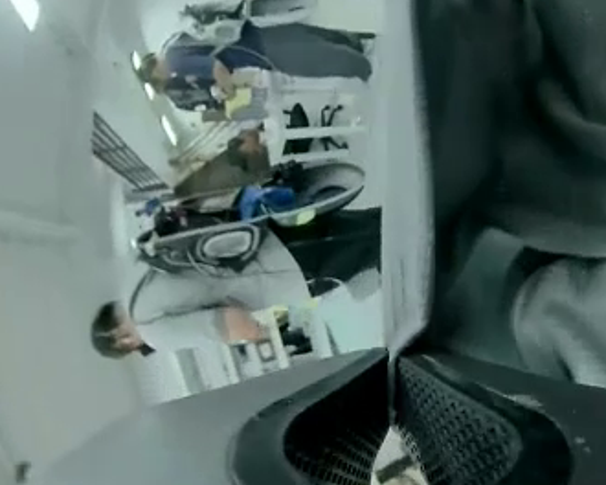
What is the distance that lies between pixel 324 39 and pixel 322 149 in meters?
1.45

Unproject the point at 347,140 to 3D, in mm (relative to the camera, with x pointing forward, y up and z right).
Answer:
(2591, 1003, 412)

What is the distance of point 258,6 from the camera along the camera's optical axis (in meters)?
1.35

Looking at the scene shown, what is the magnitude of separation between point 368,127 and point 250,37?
1146mm

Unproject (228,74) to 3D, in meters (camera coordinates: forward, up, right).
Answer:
(1.652, 1.059, -0.531)

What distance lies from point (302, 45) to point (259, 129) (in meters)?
0.92

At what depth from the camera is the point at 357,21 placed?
196.7 cm

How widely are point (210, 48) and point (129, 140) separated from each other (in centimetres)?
477.1

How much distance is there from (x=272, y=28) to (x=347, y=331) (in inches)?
71.66

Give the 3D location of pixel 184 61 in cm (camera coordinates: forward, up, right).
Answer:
(149.7, 104.9, -77.2)

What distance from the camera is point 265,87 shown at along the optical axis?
6.832ft

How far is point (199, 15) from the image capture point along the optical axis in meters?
1.37

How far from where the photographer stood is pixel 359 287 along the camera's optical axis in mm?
1335

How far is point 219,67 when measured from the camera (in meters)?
1.58

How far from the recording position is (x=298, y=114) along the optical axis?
2.63m

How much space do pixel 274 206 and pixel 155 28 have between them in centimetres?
466.8

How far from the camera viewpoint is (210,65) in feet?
5.08

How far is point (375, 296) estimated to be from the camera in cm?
133.3
